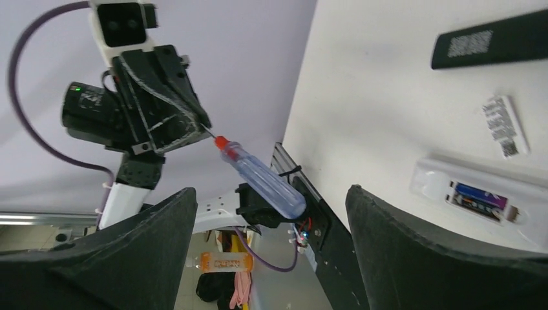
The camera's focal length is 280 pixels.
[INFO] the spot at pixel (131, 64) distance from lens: 257 mm.
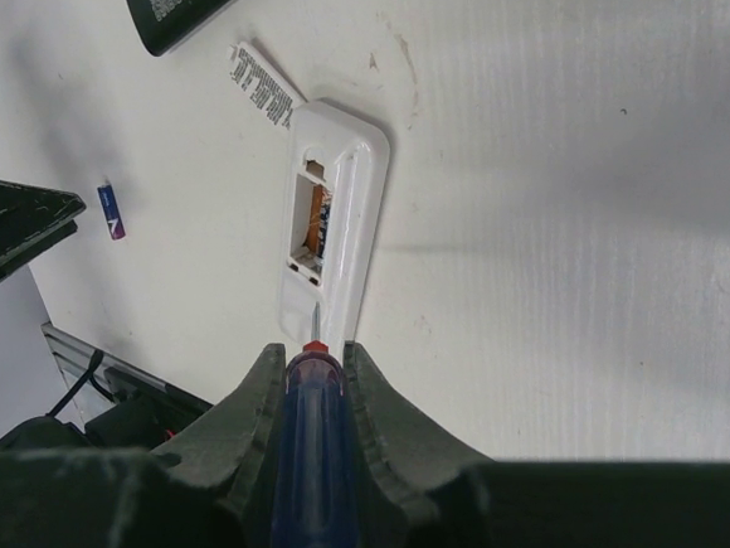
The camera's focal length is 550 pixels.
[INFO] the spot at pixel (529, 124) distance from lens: 189 mm.
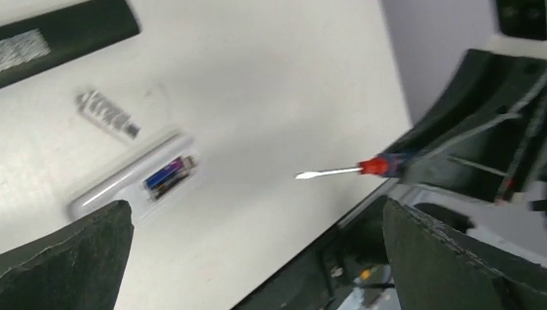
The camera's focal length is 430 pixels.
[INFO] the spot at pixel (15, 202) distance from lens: 302 mm.
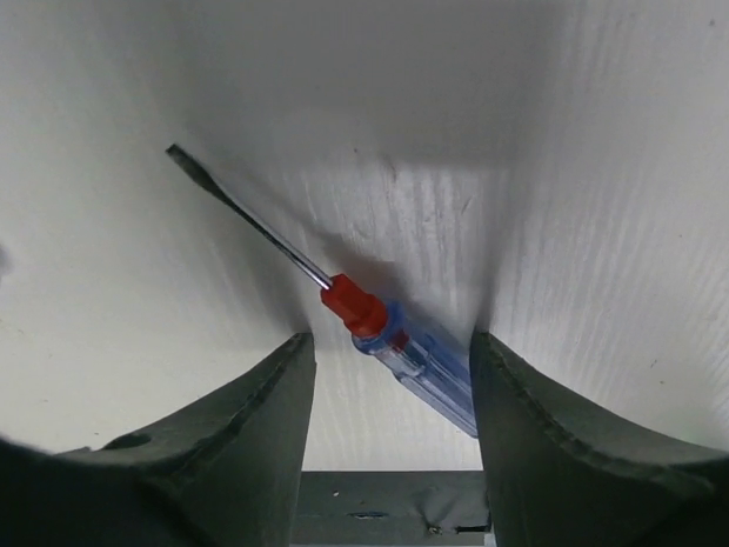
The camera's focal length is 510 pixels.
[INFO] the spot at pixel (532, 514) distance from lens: 77 mm.
